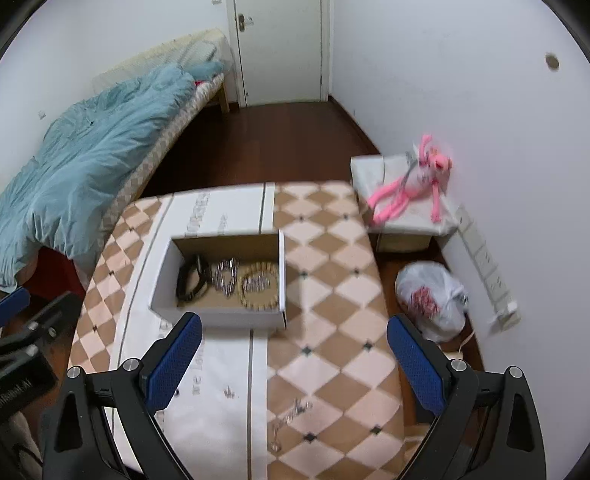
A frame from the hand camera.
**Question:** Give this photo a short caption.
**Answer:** Bedroom table seen between gripper jaws

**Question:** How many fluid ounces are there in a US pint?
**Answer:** There are 16 US fluid ounces in a US pint.

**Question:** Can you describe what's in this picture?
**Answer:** A gripper with blue pads faces a table with a checkered cloth and an open box of bracelet-like items, in a room with a bed, a pink plush toy and a white door.

**Question:** Depth reading at the pink plush toy @ <413, 185>? A rough figure will do.
**Answer:** About 779 millimeters.

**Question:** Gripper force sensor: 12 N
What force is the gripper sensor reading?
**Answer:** 12 N

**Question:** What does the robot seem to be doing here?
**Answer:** Sorting jewellery into a box

